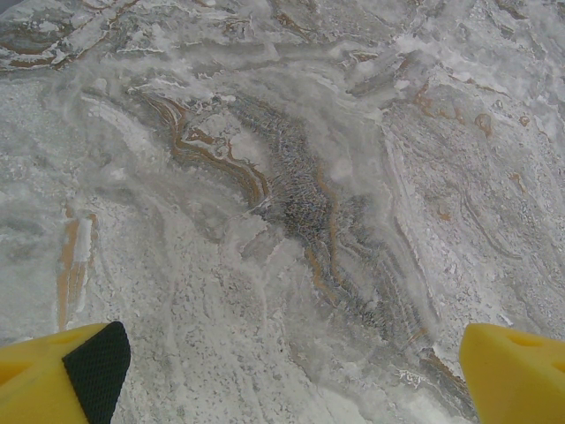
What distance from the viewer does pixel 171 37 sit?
0.624ft

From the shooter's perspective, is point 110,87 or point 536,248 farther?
point 536,248

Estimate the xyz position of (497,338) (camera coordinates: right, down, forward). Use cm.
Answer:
(4.8, 2.8, 7.7)

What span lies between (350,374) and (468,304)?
78 mm

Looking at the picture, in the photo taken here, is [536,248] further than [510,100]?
No

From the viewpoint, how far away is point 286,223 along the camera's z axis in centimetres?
17.8

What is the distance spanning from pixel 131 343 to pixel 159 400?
0.027 meters

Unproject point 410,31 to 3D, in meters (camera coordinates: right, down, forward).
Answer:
(0.084, -0.122, 0.232)

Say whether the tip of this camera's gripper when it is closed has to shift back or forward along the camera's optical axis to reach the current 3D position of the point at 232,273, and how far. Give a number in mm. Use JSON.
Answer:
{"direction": "forward", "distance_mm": 73}

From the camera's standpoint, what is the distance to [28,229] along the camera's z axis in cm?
15.1

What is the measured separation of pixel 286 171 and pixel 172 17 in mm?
110

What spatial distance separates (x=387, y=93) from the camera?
0.214 m

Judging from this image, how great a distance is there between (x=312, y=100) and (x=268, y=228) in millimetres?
81

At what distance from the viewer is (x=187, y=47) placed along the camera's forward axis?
7.51 inches

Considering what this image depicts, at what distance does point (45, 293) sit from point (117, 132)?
81 mm

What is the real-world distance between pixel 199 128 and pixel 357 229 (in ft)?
0.324

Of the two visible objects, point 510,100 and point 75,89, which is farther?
point 510,100

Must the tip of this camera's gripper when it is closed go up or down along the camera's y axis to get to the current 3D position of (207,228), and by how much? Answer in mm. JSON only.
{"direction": "up", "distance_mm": 27}

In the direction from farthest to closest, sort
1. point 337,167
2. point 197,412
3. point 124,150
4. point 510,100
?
point 510,100 > point 337,167 > point 124,150 > point 197,412

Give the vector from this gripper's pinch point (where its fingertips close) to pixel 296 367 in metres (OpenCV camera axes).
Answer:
(0.003, 0.037, 0.068)

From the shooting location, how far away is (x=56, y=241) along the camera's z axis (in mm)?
152

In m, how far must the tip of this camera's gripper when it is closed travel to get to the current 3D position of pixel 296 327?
0.076

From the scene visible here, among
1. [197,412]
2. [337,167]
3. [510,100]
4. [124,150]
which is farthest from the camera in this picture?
[510,100]

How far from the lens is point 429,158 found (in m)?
0.208

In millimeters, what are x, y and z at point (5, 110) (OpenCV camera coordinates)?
(-132, -48, 161)

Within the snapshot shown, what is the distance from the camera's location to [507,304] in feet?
0.639

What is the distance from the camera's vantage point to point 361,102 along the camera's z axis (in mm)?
208
